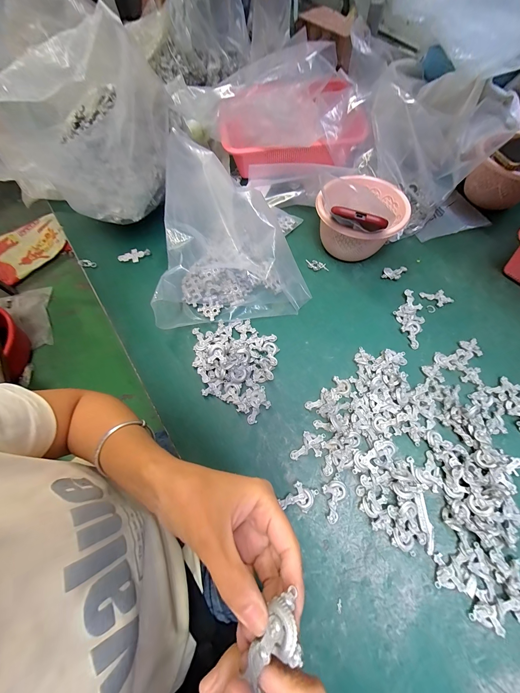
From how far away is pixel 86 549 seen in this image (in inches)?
7.74

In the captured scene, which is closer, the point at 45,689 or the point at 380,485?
the point at 45,689

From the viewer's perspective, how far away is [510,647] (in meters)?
0.246

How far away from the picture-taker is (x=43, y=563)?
0.176 meters

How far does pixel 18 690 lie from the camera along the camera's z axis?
145mm

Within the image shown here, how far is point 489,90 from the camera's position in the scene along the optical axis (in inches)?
18.04

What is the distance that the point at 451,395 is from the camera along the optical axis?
0.349 m

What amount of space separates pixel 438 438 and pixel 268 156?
0.582 metres

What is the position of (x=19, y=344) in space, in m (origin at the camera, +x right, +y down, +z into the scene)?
(-1.168, -0.010, 1.213)

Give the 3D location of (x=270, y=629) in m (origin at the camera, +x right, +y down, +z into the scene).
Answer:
(0.006, 0.154, 0.136)

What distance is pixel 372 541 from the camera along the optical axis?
284 millimetres

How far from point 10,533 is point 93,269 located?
1.433ft

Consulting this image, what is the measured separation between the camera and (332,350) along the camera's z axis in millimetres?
392

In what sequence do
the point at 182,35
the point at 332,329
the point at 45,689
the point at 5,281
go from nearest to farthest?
the point at 45,689 < the point at 332,329 < the point at 182,35 < the point at 5,281

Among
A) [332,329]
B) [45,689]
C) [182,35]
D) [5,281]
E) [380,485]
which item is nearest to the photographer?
[45,689]

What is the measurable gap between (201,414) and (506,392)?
43.0 cm

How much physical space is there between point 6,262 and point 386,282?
2056mm

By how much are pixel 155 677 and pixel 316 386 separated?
361mm

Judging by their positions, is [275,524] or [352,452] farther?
[352,452]

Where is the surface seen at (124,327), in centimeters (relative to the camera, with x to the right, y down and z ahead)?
(-23.0, -3.2, 42.4)

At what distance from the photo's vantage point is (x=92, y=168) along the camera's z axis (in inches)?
18.22

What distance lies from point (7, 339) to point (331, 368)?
1578 mm

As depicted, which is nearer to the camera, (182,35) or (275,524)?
(275,524)
